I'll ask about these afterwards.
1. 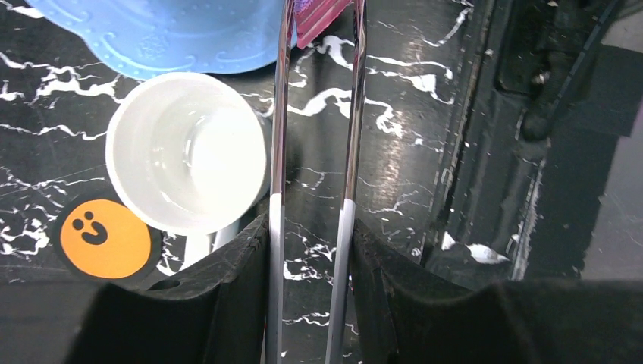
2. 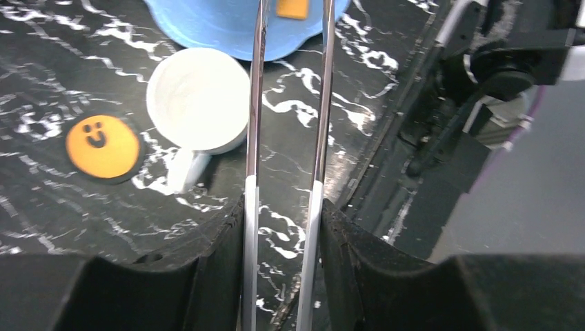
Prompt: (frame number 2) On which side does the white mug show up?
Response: left

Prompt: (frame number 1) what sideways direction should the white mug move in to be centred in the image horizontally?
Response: right

